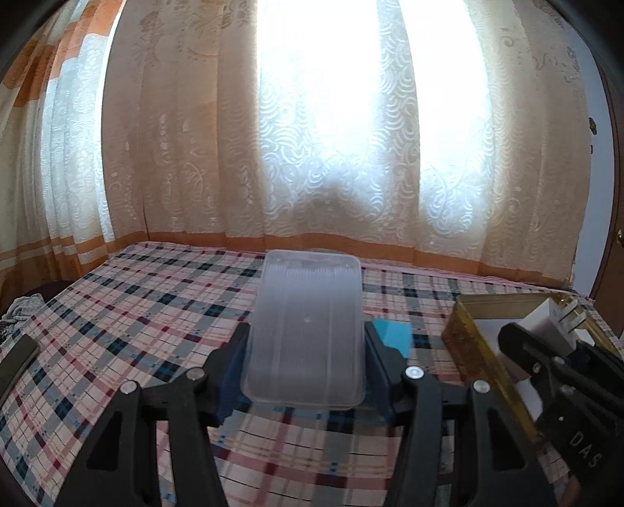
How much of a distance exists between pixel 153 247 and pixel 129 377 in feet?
1.239

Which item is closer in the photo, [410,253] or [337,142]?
[337,142]

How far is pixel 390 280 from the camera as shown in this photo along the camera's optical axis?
365mm

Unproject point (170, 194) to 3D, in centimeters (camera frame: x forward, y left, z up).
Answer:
(42.8, 28.2, 15.3)

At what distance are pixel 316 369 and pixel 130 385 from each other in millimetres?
75

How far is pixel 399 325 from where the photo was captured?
171 mm

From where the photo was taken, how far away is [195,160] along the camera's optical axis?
1.277 ft

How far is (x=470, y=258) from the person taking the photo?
0.371m

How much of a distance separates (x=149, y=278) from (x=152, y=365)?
0.204m

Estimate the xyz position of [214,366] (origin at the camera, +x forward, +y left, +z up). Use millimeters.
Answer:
(80, 34, -37)

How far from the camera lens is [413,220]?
370 mm

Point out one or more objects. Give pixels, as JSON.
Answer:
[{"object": "clear plastic container", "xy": [308, 324]}]

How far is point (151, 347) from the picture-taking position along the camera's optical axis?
212 millimetres

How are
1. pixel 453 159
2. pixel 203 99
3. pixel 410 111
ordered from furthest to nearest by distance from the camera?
pixel 203 99 > pixel 453 159 > pixel 410 111

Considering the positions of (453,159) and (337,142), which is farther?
(337,142)

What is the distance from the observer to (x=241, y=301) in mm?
305

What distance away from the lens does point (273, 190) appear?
385 millimetres

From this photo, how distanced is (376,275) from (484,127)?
1.043ft
